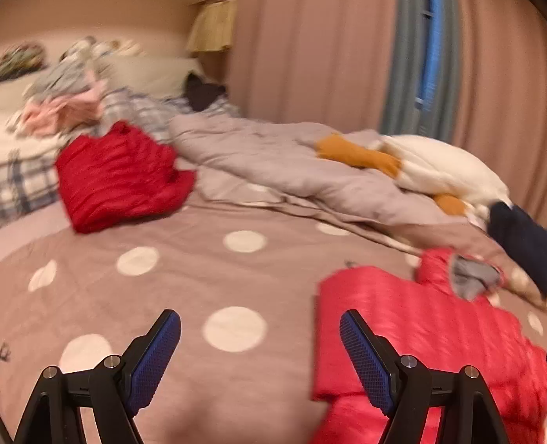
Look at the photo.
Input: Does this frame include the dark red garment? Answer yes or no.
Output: Yes
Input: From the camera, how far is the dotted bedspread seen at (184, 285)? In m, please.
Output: 0.300 meters
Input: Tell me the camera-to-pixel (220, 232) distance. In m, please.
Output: 0.427 meters
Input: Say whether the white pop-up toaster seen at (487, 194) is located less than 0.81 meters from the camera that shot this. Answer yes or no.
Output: No white pop-up toaster in this image
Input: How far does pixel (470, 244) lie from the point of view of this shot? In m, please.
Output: 0.391 meters
